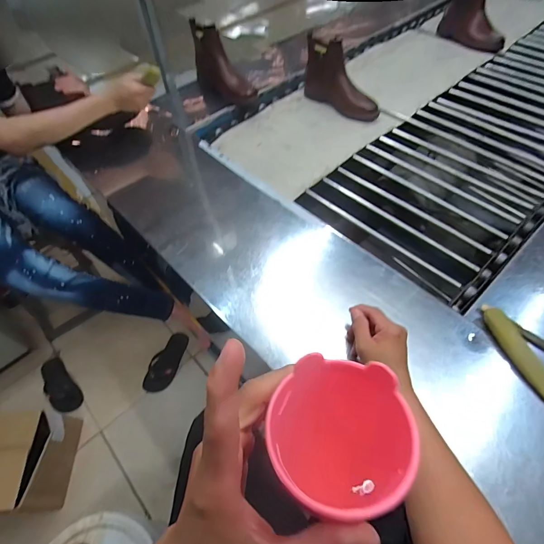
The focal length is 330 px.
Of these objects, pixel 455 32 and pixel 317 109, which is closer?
pixel 317 109

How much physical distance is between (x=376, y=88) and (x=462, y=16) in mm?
475

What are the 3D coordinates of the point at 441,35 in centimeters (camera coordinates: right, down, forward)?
(64.1, -89.3, 126.2)

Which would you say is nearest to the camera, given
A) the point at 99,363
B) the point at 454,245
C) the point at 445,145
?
the point at 454,245

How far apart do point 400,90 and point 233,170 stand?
24.56 inches

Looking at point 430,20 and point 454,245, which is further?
point 430,20

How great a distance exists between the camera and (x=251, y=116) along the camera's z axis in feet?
3.402

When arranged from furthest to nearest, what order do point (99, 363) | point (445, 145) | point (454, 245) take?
point (99, 363), point (445, 145), point (454, 245)

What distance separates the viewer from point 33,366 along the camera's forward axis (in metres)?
1.310

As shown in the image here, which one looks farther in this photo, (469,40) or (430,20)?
(430,20)

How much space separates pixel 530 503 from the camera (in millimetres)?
418

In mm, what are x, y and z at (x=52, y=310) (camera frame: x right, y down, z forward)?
(-914, 161, 1396)

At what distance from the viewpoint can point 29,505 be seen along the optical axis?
1033 millimetres

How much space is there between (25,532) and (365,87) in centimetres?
171.5

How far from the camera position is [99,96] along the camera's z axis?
804 millimetres

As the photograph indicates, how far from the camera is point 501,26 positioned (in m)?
1.955

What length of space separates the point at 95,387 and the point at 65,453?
0.225 meters

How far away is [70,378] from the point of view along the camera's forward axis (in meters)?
1.264

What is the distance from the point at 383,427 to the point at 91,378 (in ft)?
4.440

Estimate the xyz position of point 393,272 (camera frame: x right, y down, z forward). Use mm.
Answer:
(228, 0, 628)

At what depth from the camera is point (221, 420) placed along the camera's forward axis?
173 mm

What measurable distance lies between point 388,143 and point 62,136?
0.840m

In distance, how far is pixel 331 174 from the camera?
0.870 meters
